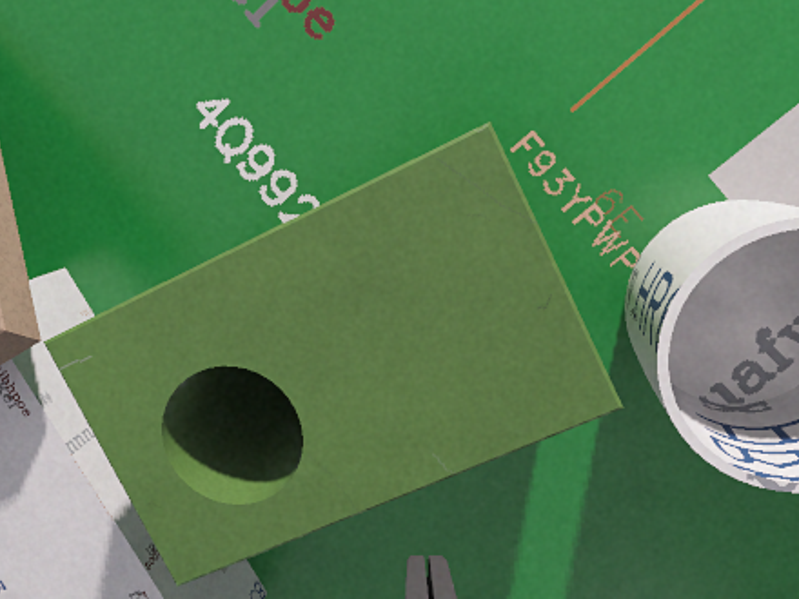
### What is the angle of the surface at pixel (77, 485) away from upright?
around 89°

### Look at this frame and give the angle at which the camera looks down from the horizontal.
around 76°

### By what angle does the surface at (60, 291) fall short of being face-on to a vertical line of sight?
around 90°

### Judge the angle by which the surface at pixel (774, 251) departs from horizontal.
around 0°

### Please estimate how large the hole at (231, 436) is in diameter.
around 21mm

